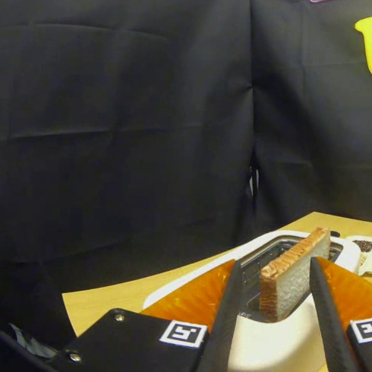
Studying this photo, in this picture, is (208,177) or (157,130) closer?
(157,130)

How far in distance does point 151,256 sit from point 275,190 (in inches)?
21.63

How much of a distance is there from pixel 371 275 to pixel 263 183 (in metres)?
0.679

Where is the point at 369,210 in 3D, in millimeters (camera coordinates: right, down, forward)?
(547, 100, 607)

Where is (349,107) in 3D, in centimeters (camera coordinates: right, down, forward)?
(49.2, -28.1, 60.8)

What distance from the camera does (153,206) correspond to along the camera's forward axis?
798 millimetres

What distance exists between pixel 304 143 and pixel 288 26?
22.51 inches

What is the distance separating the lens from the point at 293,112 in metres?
0.796

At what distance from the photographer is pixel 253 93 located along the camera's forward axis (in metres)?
0.939

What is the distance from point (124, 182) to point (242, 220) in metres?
0.526

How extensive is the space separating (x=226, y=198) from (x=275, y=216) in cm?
22.9

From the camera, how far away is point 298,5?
2.202 feet

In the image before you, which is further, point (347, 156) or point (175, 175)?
point (175, 175)

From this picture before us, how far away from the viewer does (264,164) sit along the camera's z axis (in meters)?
0.960

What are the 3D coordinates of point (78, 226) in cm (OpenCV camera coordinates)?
(-33.4, 13.9, 69.5)

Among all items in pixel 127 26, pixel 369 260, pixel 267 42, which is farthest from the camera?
pixel 267 42

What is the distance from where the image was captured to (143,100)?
2.381ft

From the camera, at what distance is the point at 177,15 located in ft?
2.298

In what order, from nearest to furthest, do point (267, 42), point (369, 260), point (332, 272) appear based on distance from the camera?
point (332, 272)
point (369, 260)
point (267, 42)

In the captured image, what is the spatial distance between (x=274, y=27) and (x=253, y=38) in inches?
4.57

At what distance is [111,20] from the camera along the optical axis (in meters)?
0.606

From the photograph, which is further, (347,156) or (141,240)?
(141,240)

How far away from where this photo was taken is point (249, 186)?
1008 mm
